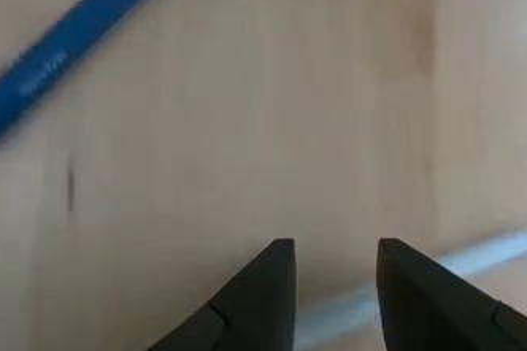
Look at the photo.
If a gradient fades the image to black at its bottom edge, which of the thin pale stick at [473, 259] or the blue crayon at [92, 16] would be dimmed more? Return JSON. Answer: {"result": "the thin pale stick"}
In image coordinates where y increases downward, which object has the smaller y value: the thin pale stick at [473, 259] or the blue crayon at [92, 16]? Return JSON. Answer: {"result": "the blue crayon"}
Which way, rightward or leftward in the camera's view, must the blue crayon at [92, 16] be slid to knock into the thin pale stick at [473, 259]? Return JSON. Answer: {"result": "rightward"}
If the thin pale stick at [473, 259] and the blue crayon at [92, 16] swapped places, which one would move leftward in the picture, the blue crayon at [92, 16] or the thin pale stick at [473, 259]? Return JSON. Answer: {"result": "the thin pale stick"}
